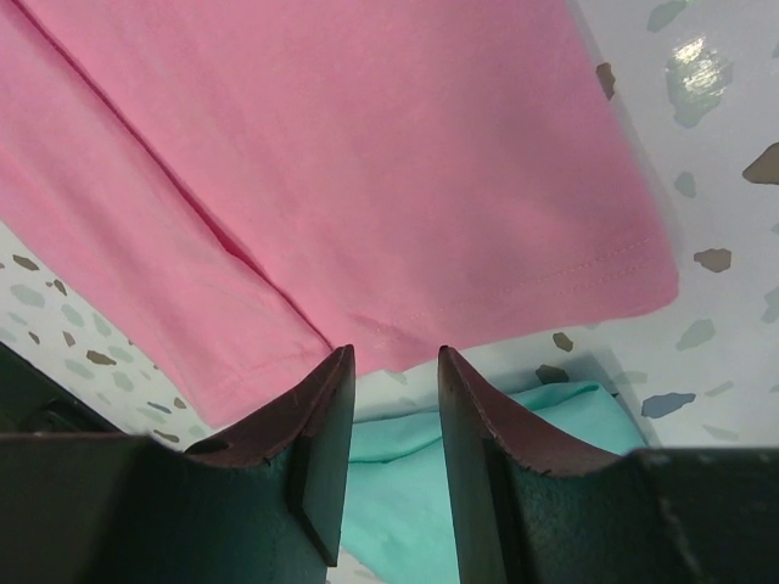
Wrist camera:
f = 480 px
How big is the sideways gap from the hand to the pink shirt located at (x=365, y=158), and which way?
1.0 centimeters left, roughly.
